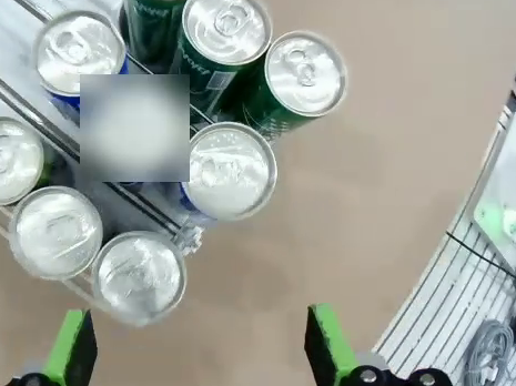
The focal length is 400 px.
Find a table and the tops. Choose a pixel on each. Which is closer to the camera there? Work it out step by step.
Table: at (377, 65), depth ~ 38.4 cm
Tops: at (232, 170), depth ~ 21.0 cm
Compare the depths: 21.0 < 38.4
Answer: tops
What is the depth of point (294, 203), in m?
0.364
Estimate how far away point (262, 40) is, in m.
0.215
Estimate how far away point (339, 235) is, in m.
0.369
